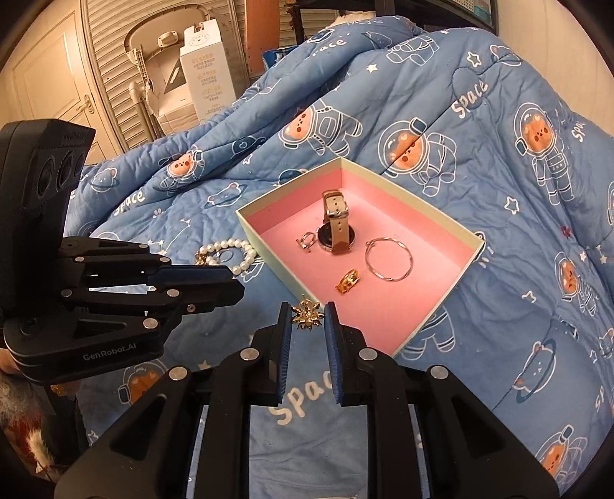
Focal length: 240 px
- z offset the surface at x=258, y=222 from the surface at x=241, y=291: 0.119 m
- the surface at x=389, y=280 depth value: 0.216 m
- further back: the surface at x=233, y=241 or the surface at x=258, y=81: the surface at x=258, y=81
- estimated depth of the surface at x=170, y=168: 0.325 m
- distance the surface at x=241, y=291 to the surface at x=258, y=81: 0.427 m
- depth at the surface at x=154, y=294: 0.101 m
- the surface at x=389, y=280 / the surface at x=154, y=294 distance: 0.195 m
